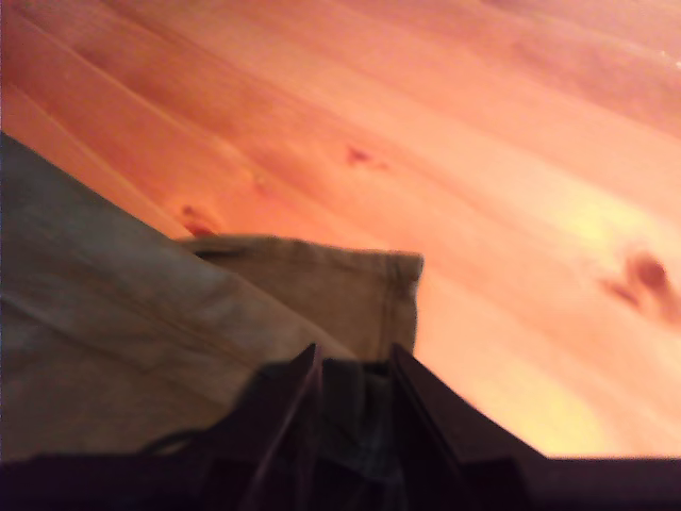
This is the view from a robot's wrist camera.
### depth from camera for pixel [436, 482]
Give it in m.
~0.087 m.

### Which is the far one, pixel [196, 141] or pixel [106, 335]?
Pixel [196, 141].

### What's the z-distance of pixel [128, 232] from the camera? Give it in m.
~0.252 m.

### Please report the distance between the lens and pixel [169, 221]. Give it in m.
~0.262 m.

